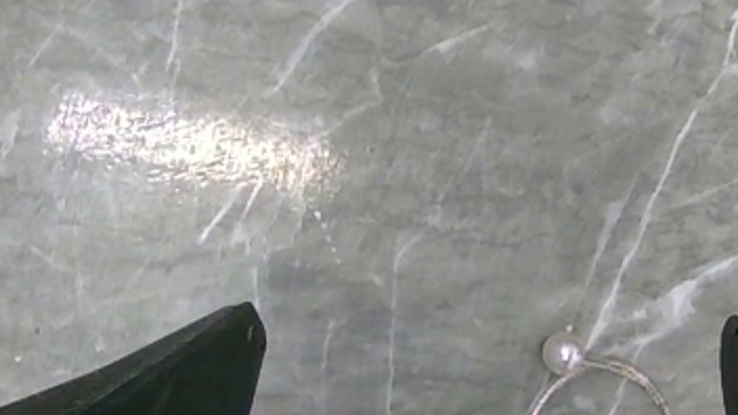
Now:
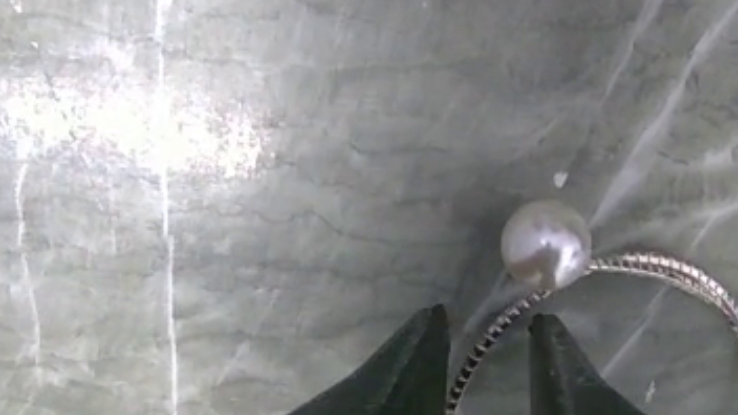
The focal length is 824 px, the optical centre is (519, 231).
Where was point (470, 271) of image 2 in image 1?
[531, 377]
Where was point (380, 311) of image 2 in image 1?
[489, 401]
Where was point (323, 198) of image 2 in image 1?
[463, 342]
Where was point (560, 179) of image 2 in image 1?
[570, 327]
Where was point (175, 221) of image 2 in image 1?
[395, 357]
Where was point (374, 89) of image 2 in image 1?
[485, 289]
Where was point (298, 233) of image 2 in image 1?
[451, 361]
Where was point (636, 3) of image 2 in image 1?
[594, 245]
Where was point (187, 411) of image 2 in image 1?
out of view
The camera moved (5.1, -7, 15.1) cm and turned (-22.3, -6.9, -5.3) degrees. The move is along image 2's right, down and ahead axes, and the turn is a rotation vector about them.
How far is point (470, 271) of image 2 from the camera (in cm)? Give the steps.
In image 1: (531, 377)
Lens distortion: small
Without the rotation = (531, 377) rotated by (22.3, 6.9, 5.3) degrees = (634, 57)
Shift in y = 57 - 271 = -214 px
Pixels from centre = 57 - 231 = -174 px
Depth = (focal length × move down - pixels from centre × move ahead) / shift = (824 × (-7) - (-174) × 15.1) / (-214) = (-5768 - (-2627.4)) / (-214) = -3140.6 / (-214) = 14.7 cm
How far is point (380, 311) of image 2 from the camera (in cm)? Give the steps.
In image 1: (489, 401)
Lens distortion: small
Without the rotation = (489, 401) rotated by (22.3, 6.9, 5.3) degrees = (589, 77)
Shift in y = 77 - 311 = -234 px
Pixels from centre = 77 - 231 = -154 px
Depth = (focal length × move down - pixels from centre × move ahead) / shift = (824 × (-7) - (-154) × 15.1) / (-234) = (-5768 - (-2325.4)) / (-234) = -3442.6 / (-234) = 14.7 cm
